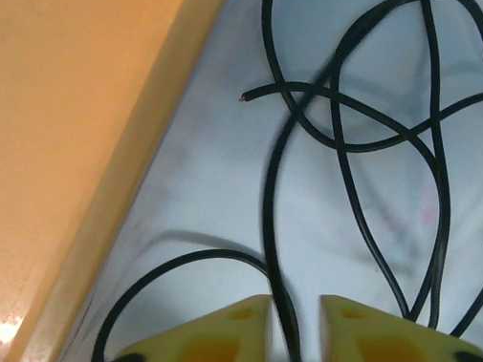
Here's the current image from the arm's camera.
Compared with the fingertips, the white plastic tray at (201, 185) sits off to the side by 3 cm left.
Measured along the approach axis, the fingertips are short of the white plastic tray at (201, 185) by 5 cm.
